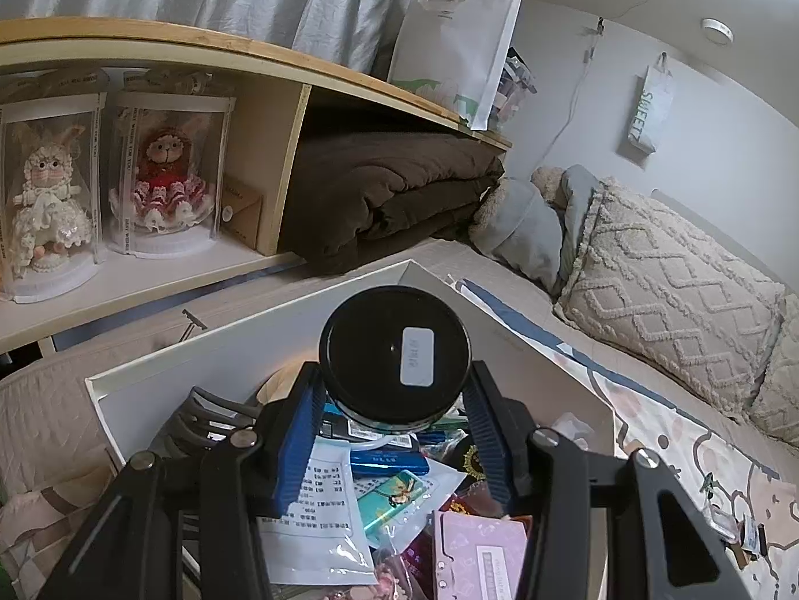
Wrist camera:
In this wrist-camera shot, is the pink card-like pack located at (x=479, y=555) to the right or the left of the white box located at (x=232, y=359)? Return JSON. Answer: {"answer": "right"}
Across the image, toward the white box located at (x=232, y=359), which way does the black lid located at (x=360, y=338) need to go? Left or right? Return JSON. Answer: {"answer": "left"}
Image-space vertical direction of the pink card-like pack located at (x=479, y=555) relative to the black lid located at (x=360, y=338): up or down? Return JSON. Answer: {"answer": "down"}
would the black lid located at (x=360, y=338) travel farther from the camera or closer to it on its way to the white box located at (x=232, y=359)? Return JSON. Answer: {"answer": "farther"}
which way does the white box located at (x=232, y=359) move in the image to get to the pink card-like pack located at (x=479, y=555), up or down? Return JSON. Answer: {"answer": "down"}
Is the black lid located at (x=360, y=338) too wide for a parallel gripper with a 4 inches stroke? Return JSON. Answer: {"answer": false}
